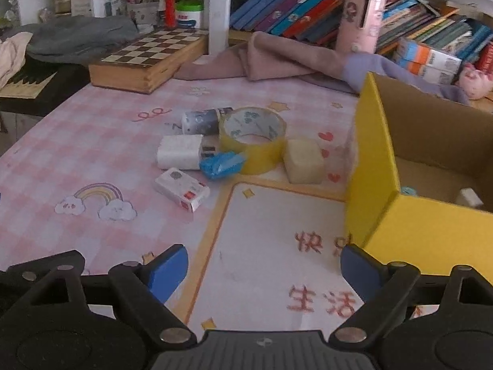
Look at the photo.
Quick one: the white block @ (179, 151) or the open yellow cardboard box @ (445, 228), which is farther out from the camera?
The white block
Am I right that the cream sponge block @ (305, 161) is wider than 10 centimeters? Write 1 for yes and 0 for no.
0
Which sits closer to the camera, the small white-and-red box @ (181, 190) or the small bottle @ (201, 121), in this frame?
The small white-and-red box
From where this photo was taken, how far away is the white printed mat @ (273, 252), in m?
0.284 meters
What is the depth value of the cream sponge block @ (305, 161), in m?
0.345 meters
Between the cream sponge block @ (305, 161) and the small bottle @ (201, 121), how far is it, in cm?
15.0 centimeters
